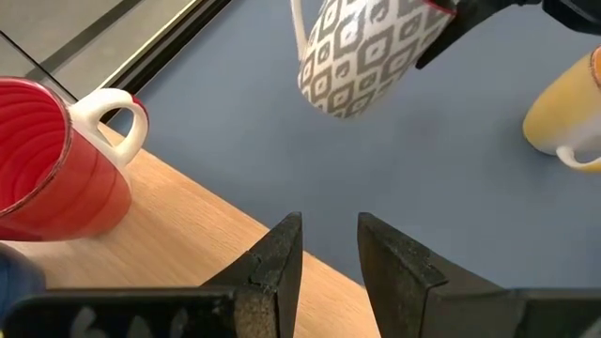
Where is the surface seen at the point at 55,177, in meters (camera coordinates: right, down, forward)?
(-0.128, 0.003, 0.156)

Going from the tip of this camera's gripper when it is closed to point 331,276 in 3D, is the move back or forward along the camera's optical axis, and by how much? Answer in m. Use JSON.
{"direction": "forward", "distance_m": 0.136}

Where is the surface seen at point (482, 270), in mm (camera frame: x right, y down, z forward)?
(178, 98, 299)

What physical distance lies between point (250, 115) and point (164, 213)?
14.4 centimetres

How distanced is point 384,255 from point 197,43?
0.381 m

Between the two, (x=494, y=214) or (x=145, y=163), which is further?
(x=494, y=214)

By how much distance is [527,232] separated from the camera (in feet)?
1.033

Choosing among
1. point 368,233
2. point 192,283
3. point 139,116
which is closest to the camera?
point 368,233

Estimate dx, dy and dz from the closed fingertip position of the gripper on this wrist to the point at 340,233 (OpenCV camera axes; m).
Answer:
(0.027, 0.043, 0.197)

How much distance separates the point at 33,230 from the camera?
0.171 m

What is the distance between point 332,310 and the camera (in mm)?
237

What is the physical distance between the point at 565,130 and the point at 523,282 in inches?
6.17

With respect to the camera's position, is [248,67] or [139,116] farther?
[248,67]

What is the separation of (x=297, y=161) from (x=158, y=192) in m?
0.140

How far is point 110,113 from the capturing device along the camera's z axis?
1.084 ft

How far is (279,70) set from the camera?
369mm

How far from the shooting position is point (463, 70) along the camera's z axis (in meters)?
0.384

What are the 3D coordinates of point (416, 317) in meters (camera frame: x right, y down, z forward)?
(0.024, 0.030, 0.063)

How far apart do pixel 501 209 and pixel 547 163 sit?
8.6 cm

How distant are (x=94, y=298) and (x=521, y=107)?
453 mm

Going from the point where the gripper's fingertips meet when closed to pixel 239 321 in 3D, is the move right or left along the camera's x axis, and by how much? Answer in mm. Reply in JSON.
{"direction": "left", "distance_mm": 18}

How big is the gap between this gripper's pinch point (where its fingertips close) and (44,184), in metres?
0.149

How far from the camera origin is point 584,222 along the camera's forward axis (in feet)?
1.057

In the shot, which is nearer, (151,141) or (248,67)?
(151,141)

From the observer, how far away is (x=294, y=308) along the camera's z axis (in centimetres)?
8.3

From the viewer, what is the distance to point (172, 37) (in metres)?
0.355

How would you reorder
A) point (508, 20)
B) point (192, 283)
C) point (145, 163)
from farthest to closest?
point (508, 20)
point (145, 163)
point (192, 283)
